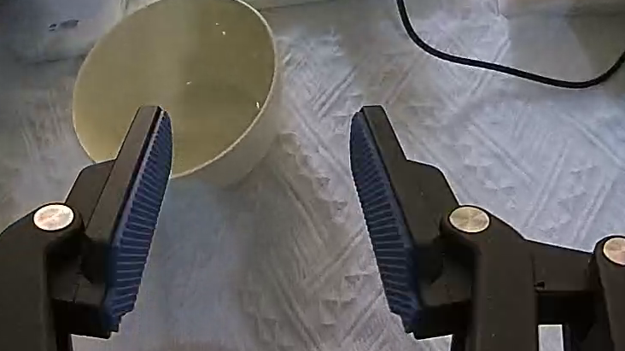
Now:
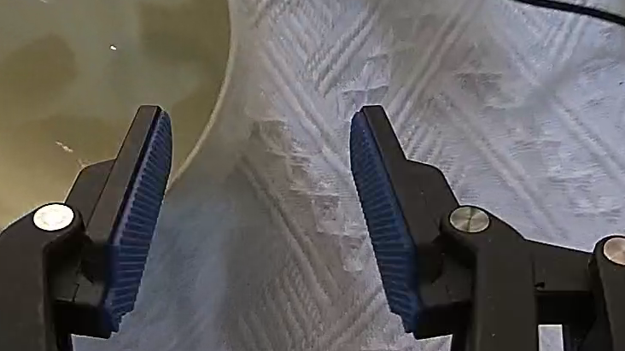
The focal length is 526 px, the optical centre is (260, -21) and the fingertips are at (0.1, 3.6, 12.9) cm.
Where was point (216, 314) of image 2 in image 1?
[244, 256]
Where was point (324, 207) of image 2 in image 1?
[320, 184]
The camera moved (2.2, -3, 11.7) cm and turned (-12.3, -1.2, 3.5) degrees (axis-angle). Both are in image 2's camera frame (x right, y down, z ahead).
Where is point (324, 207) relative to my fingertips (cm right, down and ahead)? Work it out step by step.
Match in image 1: (320, 184)
Lens distortion: noticeable, but triangulation still works here
Corrected for the turn = (320, 184) rotated by (12.3, 1.2, -3.5) degrees = (336, 59)
Shift in y = 59 - 207 = -148 px
Pixels from centre = 59 - (-21) = 80 px
Depth = (focal length * move down - pixels from centre * move ahead) / shift = (526 * (-3) - 80 * 11.7) / (-148) = (-1578 - 936) / (-148) = -2514 / (-148) = 17.0 cm
Right of the camera ~ 2.2 cm
Down from the camera ~ 7.9 cm
From the fingertips = (right, down, depth) - fingertips = (2.2, 7.9, 17.0) - (0.1, 3.6, 12.9) = (2.1, 4.3, 4.1) cm
Would the fingertips close on that exact spot? no
